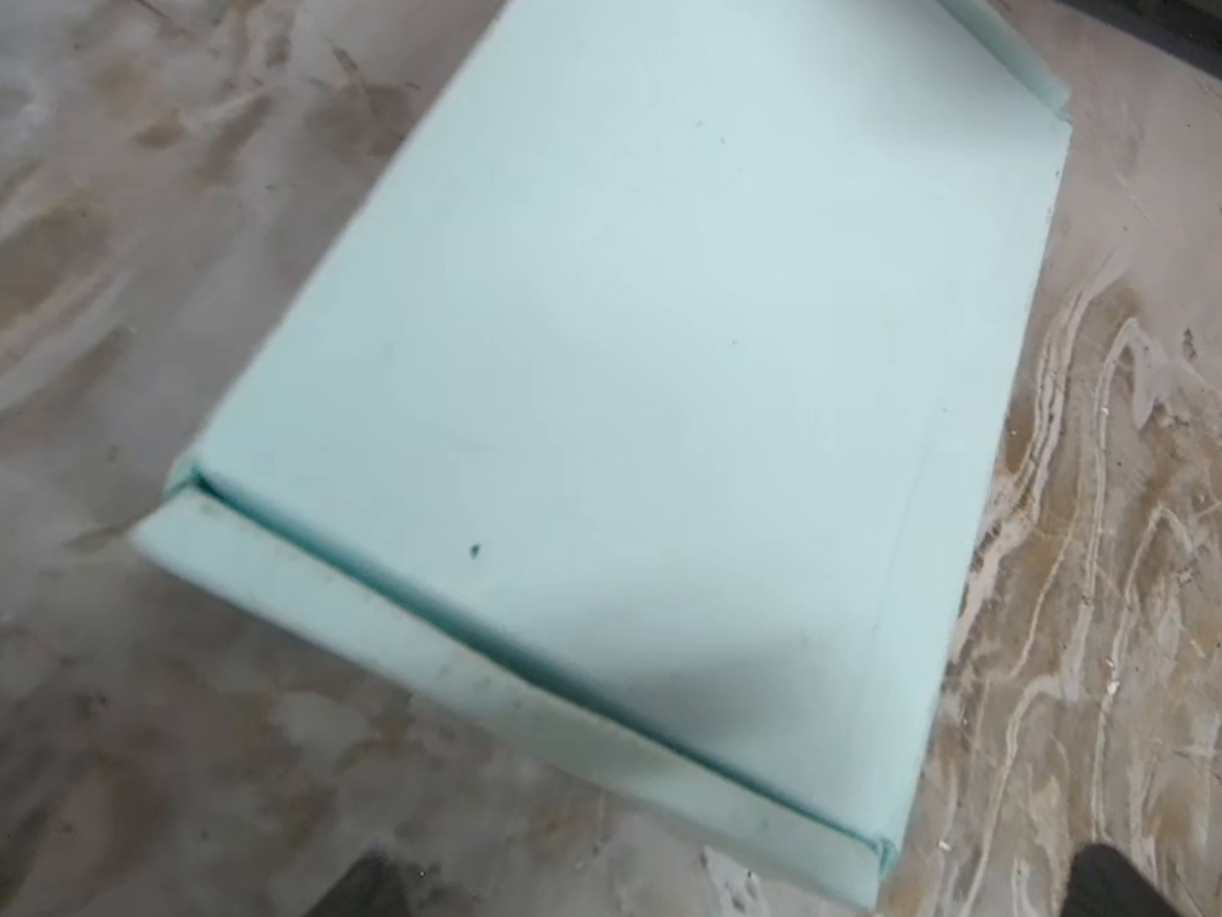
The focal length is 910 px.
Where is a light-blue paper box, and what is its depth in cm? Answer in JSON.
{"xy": [591, 459], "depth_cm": 11.8}
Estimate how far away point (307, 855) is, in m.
0.127
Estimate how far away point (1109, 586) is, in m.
0.222
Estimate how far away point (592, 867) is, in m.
0.145
